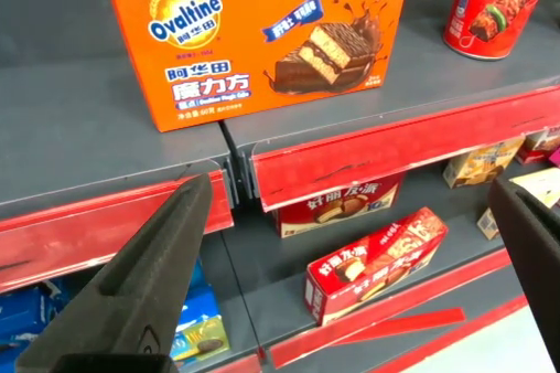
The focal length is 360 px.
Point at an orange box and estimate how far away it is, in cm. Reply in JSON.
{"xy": [234, 59], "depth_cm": 22.5}
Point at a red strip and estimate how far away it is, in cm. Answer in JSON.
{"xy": [244, 369], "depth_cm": 58.2}
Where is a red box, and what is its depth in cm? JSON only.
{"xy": [352, 275], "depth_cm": 52.9}
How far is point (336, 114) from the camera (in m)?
0.267
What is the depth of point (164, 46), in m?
0.203
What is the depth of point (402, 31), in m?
0.362
